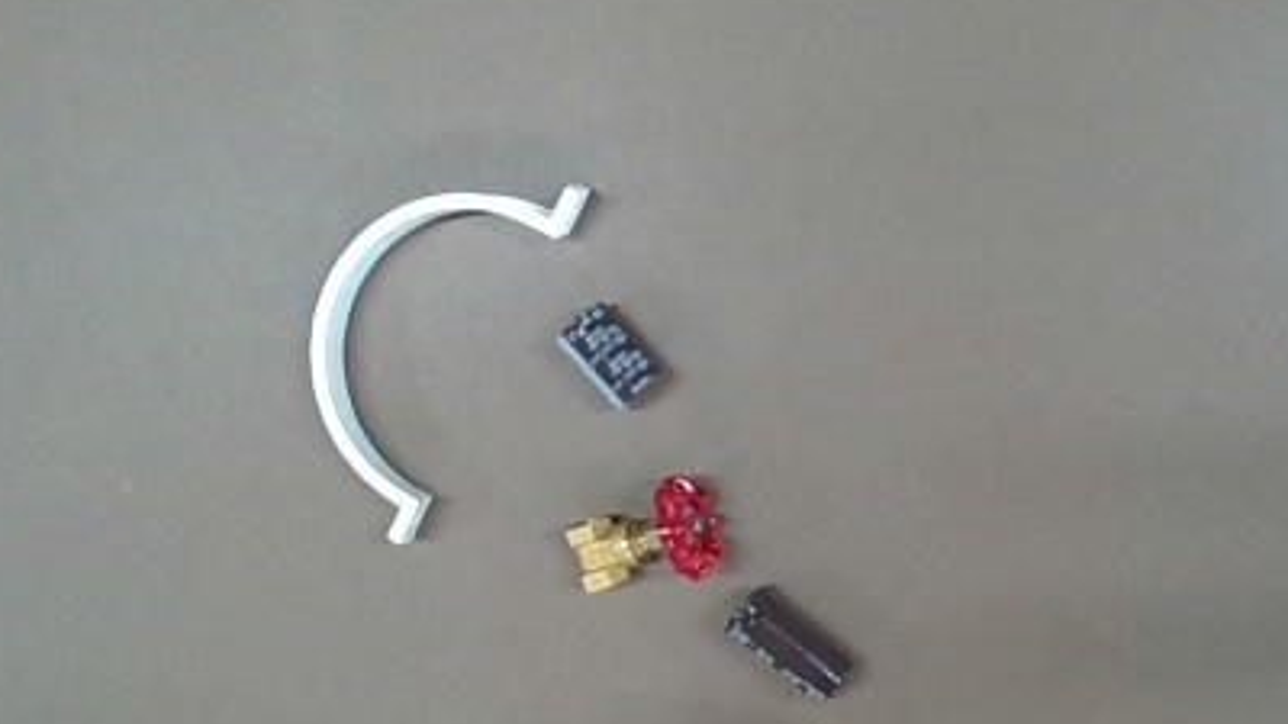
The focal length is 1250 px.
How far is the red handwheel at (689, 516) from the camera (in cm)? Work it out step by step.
Real size ≈ 4.8 cm
Opposite edges: (689, 477), (689, 577)
Apparent size = 577 - 477 = 100 px
Distance from the camera = focal length * real size / apparent size = 1250 * 4.8 / 100 = 60.0 cm
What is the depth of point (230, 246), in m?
0.632
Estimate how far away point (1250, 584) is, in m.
0.627
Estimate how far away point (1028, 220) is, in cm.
60.7
